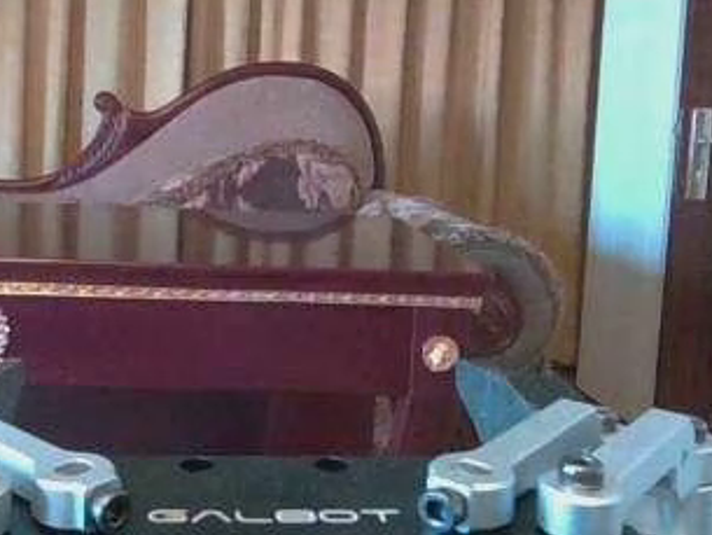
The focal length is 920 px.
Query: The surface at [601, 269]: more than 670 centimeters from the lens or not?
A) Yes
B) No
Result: B) No
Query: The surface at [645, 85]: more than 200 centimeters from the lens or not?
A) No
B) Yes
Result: B) Yes
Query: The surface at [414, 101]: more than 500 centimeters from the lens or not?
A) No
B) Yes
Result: A) No
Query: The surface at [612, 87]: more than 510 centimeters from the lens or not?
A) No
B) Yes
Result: A) No
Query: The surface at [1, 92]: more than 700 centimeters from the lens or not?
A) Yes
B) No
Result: B) No
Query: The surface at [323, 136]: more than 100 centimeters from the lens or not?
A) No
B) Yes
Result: B) Yes
